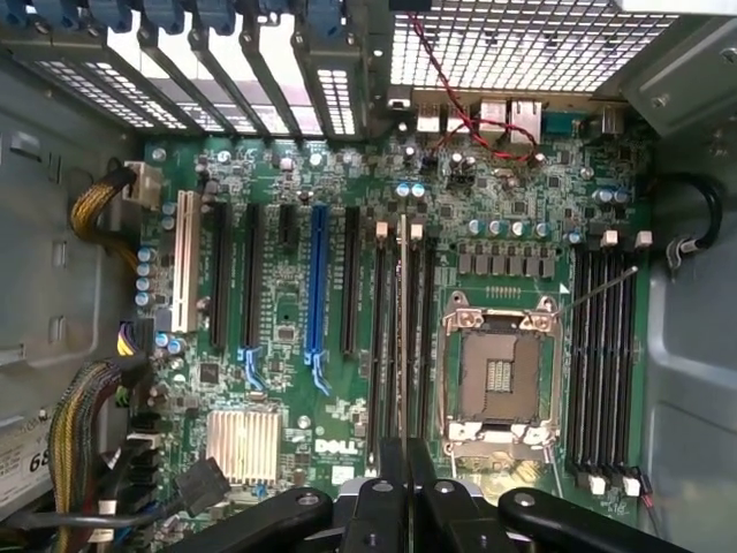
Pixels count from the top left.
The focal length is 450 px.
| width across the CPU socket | 3 inches. |
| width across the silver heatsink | 2 inches. |
